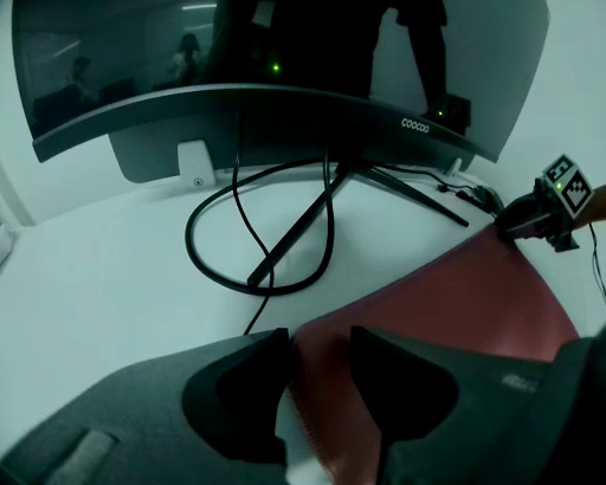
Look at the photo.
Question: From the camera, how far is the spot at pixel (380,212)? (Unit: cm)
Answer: 21.6 centimetres

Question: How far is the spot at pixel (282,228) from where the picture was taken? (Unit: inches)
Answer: 6.9 inches

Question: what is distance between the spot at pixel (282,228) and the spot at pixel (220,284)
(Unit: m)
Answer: 0.077 metres

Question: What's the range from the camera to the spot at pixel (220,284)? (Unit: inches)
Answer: 5.1 inches

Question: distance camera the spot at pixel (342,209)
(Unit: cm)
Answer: 20.9 centimetres

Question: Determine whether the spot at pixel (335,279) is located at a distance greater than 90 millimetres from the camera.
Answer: Yes

